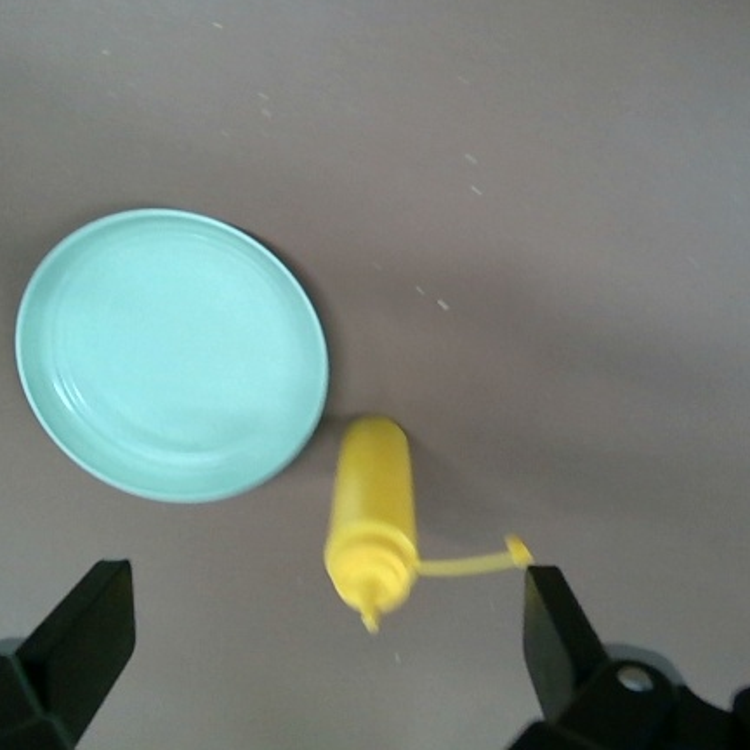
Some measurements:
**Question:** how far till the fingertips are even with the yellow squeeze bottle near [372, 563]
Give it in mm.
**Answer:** 158 mm

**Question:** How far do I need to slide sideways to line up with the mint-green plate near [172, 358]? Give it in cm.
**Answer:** Left 12.6 cm

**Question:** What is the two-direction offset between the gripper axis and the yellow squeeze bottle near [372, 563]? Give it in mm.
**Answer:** Right 9 mm; down 70 mm

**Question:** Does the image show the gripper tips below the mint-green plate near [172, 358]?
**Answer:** Yes

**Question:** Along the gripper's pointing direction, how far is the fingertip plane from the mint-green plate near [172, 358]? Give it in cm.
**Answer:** 29.3 cm

